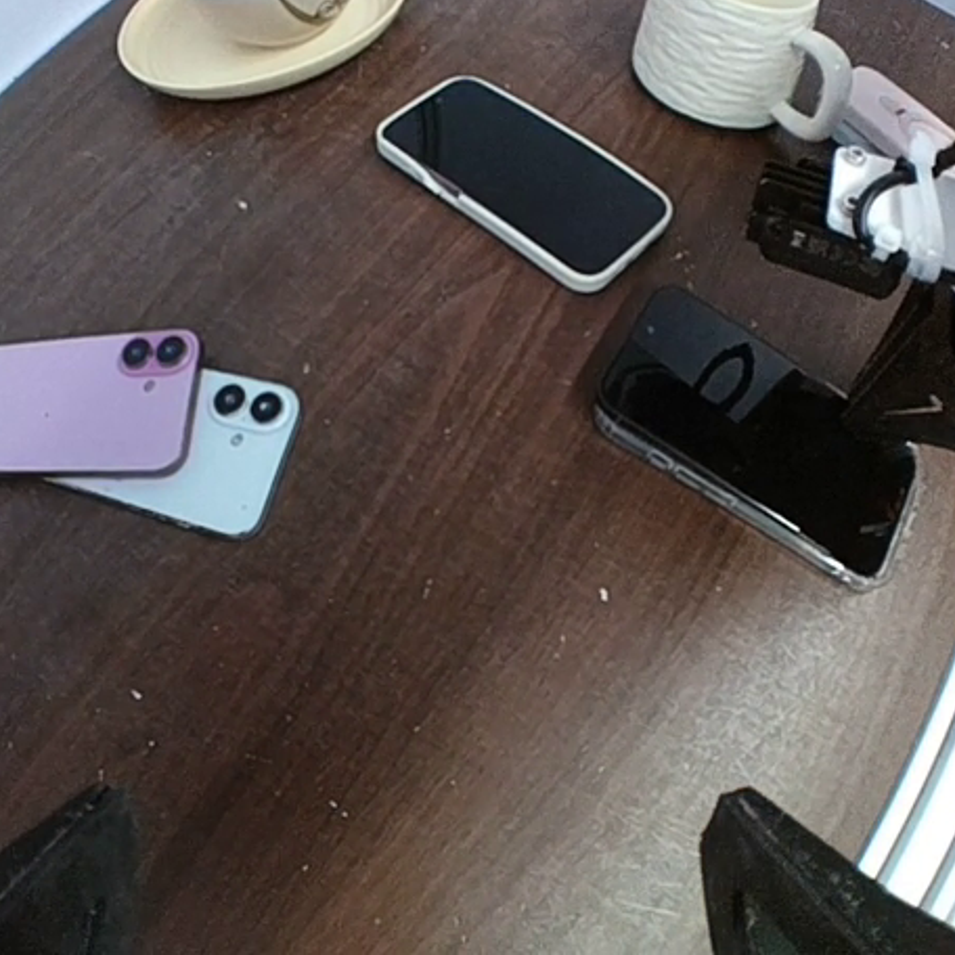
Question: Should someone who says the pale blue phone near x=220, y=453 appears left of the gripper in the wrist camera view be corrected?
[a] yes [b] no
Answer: [b] no

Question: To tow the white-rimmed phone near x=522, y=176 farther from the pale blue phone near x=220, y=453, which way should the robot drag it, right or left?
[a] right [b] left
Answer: [a] right

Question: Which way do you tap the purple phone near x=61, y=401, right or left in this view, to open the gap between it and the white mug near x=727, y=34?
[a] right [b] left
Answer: [b] left

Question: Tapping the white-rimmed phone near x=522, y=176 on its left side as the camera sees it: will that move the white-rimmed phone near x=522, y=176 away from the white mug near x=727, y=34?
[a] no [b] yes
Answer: [a] no

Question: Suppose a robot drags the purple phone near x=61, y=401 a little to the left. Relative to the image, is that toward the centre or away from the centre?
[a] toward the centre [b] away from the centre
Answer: [b] away from the centre

